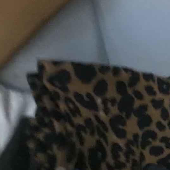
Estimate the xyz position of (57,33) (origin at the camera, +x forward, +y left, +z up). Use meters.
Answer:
(0.288, 0.032, 0.063)

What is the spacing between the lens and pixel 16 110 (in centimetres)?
25.3

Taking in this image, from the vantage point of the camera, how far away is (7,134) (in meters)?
0.230

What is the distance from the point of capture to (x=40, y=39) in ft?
0.961

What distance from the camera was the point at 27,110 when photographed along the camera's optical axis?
258 millimetres

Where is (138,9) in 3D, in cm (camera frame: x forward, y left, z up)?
(26.0, -6.3, 8.6)

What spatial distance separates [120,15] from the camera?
0.267 m

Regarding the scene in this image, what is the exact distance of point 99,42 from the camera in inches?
11.86

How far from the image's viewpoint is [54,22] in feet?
0.900

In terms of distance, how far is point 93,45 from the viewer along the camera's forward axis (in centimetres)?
30.4

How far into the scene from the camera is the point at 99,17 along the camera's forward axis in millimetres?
271
